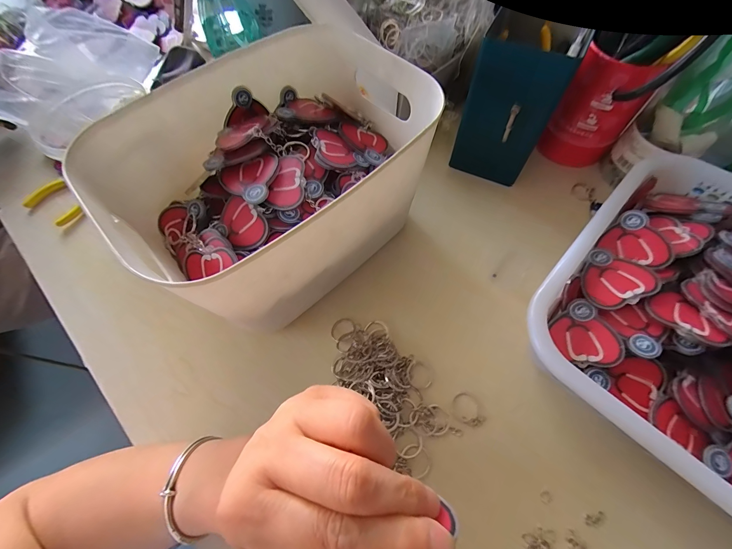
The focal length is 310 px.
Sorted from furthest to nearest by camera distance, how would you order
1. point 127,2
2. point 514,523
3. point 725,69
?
1. point 127,2
2. point 725,69
3. point 514,523

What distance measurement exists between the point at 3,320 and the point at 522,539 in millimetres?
871

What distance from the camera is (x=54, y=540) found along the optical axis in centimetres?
19.5

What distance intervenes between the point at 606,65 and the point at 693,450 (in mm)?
337

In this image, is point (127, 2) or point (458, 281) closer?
point (458, 281)

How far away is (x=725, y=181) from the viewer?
0.286 meters

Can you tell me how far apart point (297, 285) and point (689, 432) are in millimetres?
298

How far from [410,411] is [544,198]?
31.9 cm

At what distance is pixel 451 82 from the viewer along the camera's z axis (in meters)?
0.395

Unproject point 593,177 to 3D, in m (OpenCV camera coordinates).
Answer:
(0.282, -0.121, 0.386)

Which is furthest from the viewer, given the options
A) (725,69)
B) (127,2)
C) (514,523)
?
(127,2)

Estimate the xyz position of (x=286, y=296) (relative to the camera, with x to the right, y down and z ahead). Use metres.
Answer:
(-0.063, 0.017, 0.245)

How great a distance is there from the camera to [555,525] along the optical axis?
23.6cm

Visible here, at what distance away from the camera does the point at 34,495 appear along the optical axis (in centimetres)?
21.4

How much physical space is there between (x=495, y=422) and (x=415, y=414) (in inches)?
2.71

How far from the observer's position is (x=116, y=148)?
0.790 feet

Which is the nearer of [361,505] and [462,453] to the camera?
[361,505]

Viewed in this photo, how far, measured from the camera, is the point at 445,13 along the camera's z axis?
37.5cm

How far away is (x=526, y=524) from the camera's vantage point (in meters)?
0.237

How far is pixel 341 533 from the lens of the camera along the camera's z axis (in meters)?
0.104

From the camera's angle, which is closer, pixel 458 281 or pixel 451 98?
pixel 458 281

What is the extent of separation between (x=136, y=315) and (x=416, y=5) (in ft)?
1.577

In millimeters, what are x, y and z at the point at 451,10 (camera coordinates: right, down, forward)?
(103, -318, 374)
